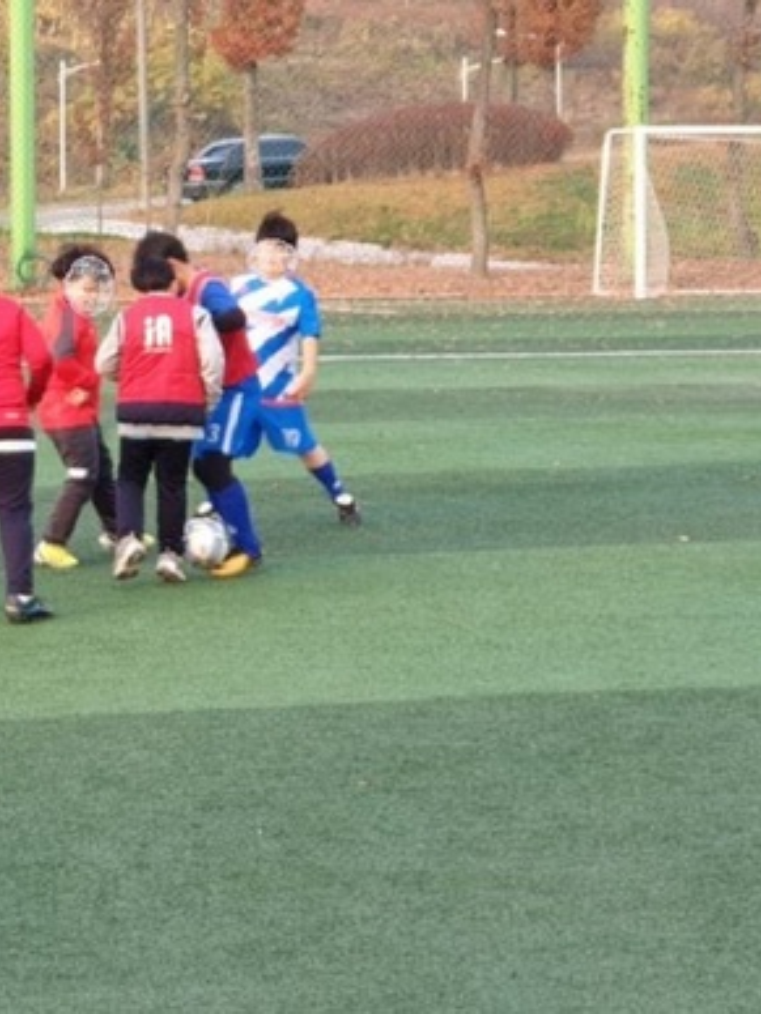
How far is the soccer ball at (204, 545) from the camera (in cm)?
1245.3
